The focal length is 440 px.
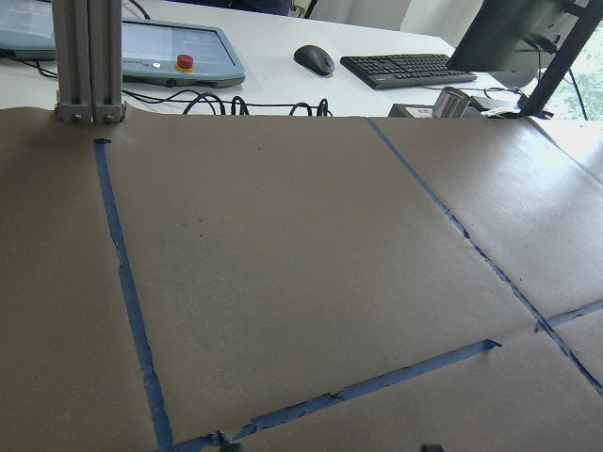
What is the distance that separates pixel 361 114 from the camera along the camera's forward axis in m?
0.94

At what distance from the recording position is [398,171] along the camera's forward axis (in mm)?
613

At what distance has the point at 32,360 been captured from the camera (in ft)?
0.99

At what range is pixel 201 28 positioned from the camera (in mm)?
955

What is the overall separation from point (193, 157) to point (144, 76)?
34.9 centimetres

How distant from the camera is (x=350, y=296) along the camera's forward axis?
0.42 meters

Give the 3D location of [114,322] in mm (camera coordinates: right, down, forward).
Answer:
(-144, 72, 337)

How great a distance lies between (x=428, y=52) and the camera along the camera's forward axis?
1.38m

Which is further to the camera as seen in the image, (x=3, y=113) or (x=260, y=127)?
(x=260, y=127)

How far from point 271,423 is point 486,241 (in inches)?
14.45

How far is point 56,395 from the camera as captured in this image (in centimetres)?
28.9

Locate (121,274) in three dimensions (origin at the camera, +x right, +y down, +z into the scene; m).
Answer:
(-0.153, 0.039, 0.370)

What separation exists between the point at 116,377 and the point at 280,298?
14.9 centimetres

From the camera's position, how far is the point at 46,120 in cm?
48.1

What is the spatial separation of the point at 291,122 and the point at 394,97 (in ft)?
1.68

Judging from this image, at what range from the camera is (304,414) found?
1.069 ft

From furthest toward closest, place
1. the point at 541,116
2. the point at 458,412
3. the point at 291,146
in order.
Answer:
the point at 541,116, the point at 291,146, the point at 458,412

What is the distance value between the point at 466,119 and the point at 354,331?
0.58 m

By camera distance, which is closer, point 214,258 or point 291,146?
point 214,258

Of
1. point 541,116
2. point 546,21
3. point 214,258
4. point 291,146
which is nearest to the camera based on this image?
point 214,258

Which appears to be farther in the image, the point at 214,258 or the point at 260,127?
the point at 260,127

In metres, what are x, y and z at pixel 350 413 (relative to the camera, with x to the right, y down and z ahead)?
(0.037, 0.142, 0.336)

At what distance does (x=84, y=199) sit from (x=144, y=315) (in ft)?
0.48
